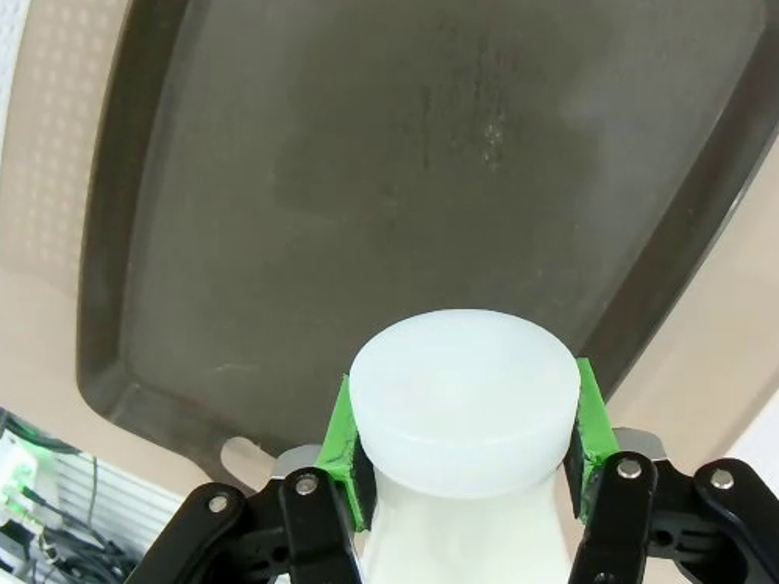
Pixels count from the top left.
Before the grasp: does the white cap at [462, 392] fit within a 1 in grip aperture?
no
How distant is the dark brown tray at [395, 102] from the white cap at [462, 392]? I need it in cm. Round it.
16 cm
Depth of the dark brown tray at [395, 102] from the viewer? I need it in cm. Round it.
24 cm
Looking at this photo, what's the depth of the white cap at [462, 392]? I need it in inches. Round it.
5 in
